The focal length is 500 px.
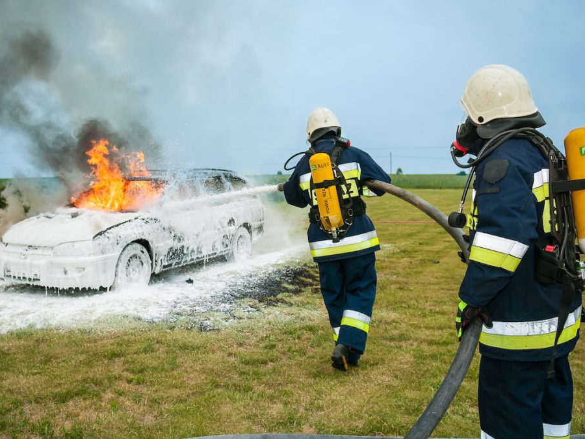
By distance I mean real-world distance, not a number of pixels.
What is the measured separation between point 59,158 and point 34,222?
4.64 meters

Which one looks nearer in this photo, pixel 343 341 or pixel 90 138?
pixel 343 341

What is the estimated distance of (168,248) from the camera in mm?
7145

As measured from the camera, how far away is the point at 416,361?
4389 millimetres

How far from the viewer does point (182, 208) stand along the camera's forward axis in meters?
7.44

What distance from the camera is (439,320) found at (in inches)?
219

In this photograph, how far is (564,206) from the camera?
7.84 feet

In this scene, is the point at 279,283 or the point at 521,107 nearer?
the point at 521,107

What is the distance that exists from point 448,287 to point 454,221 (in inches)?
195

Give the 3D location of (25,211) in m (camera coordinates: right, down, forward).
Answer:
(-5.39, -0.16, 9.94)

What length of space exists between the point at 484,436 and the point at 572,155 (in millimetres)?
1432

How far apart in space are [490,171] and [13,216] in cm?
895

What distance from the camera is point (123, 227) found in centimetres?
648

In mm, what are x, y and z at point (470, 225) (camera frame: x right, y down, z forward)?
(911, 30, 2566)

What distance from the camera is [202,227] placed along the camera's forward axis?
779 centimetres

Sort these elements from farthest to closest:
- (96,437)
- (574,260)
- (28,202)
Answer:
(28,202), (96,437), (574,260)

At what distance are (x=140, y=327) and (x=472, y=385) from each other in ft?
11.2

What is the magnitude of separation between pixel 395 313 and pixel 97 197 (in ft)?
15.4

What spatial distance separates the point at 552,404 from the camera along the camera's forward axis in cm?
260

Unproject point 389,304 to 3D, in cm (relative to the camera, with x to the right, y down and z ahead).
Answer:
(122, 107, 631)

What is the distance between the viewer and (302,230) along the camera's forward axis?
46.8 feet

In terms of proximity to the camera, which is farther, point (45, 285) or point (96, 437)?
point (45, 285)

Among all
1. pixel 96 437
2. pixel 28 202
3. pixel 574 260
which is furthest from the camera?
pixel 28 202
